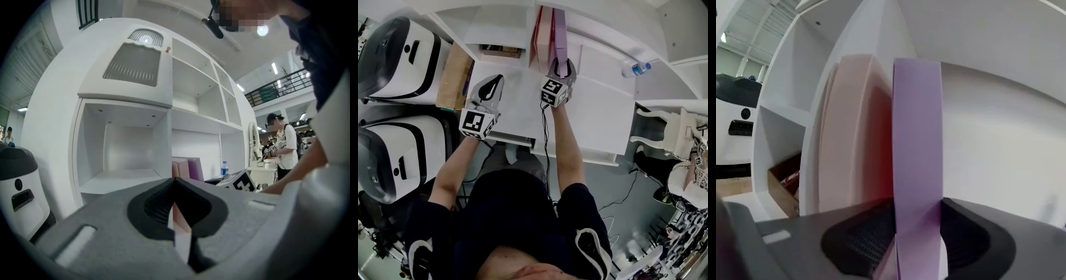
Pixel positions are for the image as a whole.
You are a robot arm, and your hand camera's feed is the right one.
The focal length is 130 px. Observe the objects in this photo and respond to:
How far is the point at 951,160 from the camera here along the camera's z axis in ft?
1.068

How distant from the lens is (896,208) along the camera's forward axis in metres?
0.092

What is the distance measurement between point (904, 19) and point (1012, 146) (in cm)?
42.3

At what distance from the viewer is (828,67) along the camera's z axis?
13.2 centimetres

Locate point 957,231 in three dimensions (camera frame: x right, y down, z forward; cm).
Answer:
(3.9, 5.9, 6.2)

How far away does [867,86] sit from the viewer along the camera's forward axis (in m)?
0.108

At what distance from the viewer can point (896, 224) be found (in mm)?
92

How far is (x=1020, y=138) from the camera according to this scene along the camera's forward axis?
0.241m

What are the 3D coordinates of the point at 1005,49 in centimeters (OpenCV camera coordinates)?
(22.8, -19.5, 16.2)

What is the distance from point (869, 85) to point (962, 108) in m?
0.306

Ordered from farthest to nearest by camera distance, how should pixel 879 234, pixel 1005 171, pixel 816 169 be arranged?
pixel 1005 171 > pixel 816 169 > pixel 879 234

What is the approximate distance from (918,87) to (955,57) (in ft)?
0.949

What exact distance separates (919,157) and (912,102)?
0.139 ft

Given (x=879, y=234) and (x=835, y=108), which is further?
(x=835, y=108)

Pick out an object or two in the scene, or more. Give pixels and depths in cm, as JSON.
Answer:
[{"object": "pink book", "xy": [847, 138], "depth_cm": 10.6}, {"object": "purple book", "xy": [916, 135], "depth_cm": 9.4}]

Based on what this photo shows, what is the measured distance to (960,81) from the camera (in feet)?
1.046

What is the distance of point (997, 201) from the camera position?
263 mm

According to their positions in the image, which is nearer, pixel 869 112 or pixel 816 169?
pixel 869 112
